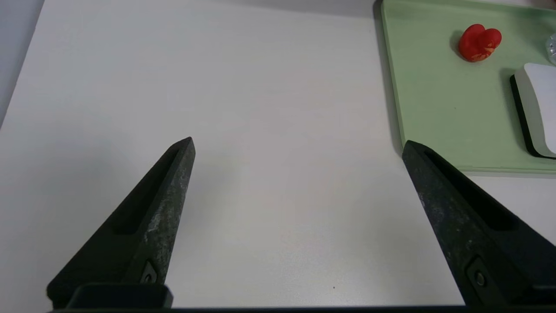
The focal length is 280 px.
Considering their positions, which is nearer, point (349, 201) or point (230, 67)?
point (349, 201)

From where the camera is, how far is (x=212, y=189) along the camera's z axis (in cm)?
28.3

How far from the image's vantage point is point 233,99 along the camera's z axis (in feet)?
1.05

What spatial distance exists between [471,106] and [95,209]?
0.45 m

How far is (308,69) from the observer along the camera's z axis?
0.35 m

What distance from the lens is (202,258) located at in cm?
26.1

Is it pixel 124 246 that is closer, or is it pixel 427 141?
pixel 124 246

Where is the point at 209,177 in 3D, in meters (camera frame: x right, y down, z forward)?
(-0.070, 0.019, 0.287)

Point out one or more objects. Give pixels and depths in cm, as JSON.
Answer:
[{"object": "duck", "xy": [478, 41], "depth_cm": 36.4}]

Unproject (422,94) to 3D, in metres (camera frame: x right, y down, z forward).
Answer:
(0.187, -0.083, 0.357)

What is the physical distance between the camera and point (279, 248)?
273 millimetres

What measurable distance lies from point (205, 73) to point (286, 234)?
0.667 ft

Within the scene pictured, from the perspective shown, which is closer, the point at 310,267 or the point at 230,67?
the point at 310,267

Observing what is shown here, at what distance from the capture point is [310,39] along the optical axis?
0.36 meters

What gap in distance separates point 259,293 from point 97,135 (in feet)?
0.74

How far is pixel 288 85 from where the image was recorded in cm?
33.6

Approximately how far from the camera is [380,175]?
0.31 metres

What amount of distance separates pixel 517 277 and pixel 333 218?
0.748ft
